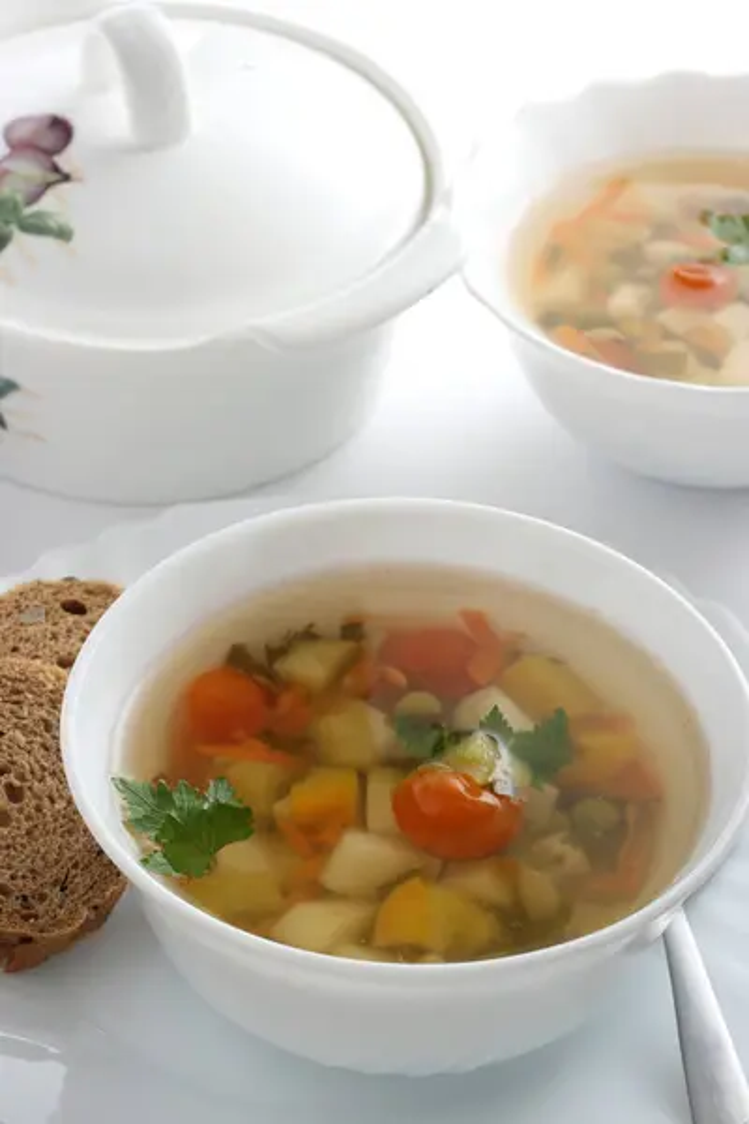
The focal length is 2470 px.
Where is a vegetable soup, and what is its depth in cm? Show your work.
Position in the image: (412, 770)
Endpoints: (120, 754), (704, 782)
Size in the image = √((704 − 120)² + (782 − 754)²) = 585 px
True size ≈ 12.4 cm
Distance from the camera = focal length × true size ÷ size in the image = 2470 × 12.4 ÷ 585 = 52.4 cm
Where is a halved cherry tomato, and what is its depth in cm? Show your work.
Position in the image: (454, 813)
Endpoints: (394, 797), (517, 832)
Size in the image = √((517 − 394)² + (832 − 797)²) = 128 px
True size ≈ 2.7 cm
Distance from the camera = focal length × true size ÷ size in the image = 2470 × 2.7 ÷ 128 = 52.1 cm
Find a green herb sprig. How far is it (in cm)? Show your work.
Position in the image: (184, 823)
Endpoints: (128, 812), (249, 834)
Size in the image = √((249 − 128)² + (834 − 812)²) = 123 px
True size ≈ 2.5 cm
Distance from the camera = focal length × true size ÷ size in the image = 2470 × 2.5 ÷ 123 = 50.2 cm
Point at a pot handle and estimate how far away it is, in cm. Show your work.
Position in the image: (371, 291)
Endpoints: (266, 347), (459, 240)
Size in the image = √((459 − 266)² + (347 − 240)²) = 221 px
True size ≈ 5.4 cm
Distance from the camera = focal length × true size ÷ size in the image = 2470 × 5.4 ÷ 221 = 60.4 cm
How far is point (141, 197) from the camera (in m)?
0.601
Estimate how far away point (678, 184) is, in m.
0.719
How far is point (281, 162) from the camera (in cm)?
61.7
